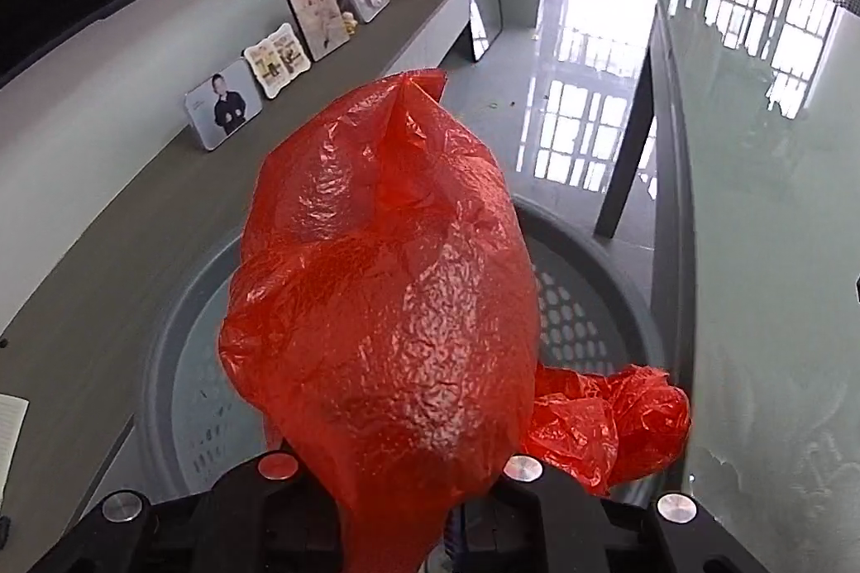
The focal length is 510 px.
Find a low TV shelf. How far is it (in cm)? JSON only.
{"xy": [93, 284], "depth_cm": 67.5}
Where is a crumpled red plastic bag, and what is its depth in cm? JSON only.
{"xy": [390, 334], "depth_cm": 7.6}
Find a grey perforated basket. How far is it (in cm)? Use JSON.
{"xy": [572, 293], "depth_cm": 28.7}
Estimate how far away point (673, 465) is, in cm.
17.7
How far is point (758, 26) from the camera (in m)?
0.510
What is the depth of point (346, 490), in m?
0.069
